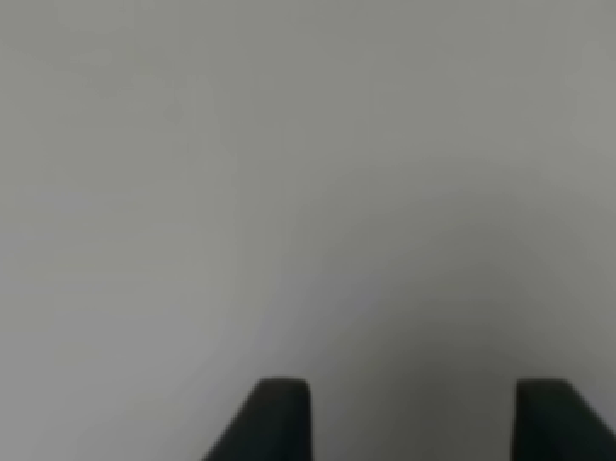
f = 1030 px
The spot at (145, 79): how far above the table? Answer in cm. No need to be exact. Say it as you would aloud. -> Zero centimetres
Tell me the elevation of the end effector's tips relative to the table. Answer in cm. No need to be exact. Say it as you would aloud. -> Eighteen centimetres
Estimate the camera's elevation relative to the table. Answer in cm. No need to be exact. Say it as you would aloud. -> Thirty centimetres
